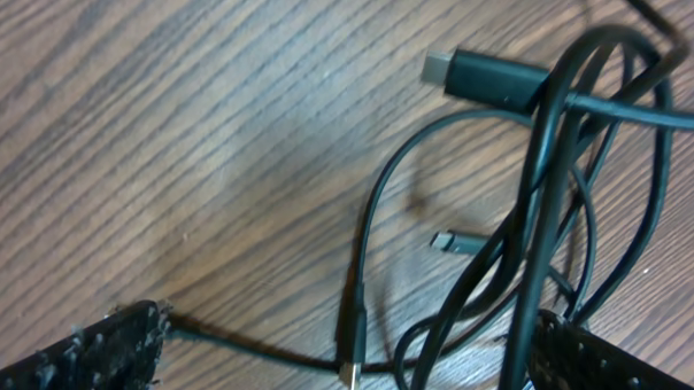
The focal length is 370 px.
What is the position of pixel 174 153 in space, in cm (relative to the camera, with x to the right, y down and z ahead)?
(-7.9, -1.9, 17.0)

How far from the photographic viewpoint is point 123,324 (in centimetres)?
8.0

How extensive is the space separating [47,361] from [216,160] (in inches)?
4.67

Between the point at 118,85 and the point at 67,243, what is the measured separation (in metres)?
0.076

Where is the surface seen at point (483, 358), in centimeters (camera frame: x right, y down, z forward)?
(7.1, 8.5, 19.4)

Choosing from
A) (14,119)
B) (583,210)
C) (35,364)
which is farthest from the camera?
(583,210)

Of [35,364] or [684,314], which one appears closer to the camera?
[35,364]

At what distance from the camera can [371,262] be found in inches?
7.22

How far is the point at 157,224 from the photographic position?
0.173 metres

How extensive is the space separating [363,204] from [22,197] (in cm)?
15.4

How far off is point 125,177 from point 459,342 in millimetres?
180

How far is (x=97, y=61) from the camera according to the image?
164mm

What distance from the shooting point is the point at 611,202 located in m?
0.192

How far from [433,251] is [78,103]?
0.178 m

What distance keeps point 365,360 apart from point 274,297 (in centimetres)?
5.7

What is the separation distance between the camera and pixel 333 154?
0.580ft

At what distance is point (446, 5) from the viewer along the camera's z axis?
0.572ft

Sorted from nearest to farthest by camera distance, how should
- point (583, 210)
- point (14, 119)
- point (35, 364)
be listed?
point (35, 364) < point (14, 119) < point (583, 210)

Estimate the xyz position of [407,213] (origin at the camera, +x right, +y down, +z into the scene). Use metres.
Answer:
(0.029, 0.009, 0.183)

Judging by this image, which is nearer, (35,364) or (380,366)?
(35,364)

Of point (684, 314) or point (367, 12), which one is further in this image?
point (684, 314)

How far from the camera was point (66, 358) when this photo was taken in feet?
0.214

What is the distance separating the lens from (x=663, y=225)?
19.6cm
